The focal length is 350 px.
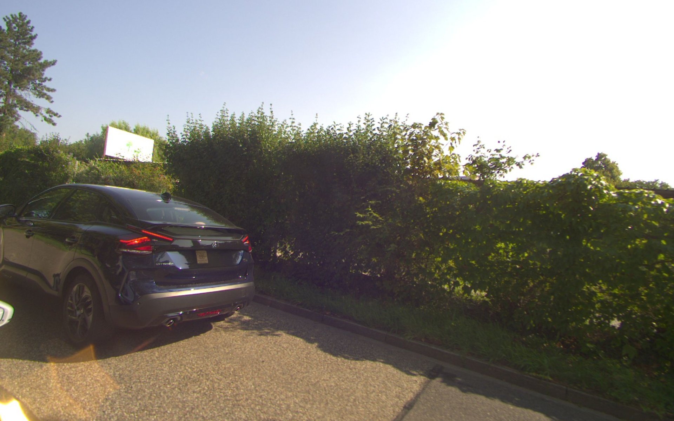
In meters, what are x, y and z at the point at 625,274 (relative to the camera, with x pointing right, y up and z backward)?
(3.47, -0.64, -4.19)

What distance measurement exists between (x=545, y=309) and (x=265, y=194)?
17.3 ft

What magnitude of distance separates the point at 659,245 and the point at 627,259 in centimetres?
36

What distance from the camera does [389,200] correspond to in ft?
20.4

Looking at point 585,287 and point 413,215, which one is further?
point 413,215

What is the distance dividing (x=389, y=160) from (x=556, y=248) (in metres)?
2.90

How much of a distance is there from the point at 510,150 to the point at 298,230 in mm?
3923

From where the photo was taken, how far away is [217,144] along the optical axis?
772 centimetres

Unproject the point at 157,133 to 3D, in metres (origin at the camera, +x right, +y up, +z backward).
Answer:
(-25.97, 11.99, -49.81)

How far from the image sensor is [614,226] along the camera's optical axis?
4.31 metres

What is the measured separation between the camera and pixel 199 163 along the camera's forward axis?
26.5 ft

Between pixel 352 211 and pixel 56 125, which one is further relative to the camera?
pixel 56 125

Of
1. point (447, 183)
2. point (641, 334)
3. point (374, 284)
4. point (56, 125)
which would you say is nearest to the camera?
point (641, 334)

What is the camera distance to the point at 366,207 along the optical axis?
19.0 feet

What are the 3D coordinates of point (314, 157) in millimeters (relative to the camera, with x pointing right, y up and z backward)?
(-437, 1085, -6250)

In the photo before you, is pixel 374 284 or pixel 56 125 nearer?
pixel 374 284

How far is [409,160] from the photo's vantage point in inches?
242

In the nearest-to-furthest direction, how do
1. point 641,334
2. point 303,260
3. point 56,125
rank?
point 641,334
point 303,260
point 56,125

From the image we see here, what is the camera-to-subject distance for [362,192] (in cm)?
608

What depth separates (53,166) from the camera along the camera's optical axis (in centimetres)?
1286

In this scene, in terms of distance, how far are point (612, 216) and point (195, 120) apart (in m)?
8.36

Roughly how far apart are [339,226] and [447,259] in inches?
73.8

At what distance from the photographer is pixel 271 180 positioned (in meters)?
7.30
